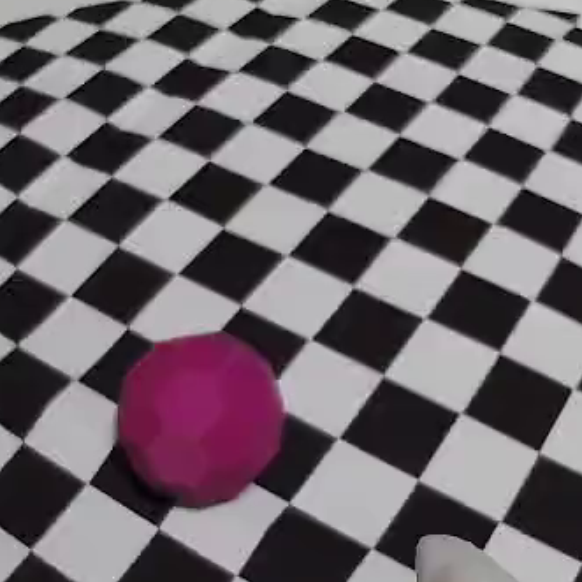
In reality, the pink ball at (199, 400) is 3.4 cm wide.
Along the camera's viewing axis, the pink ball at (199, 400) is 18.1 cm out.
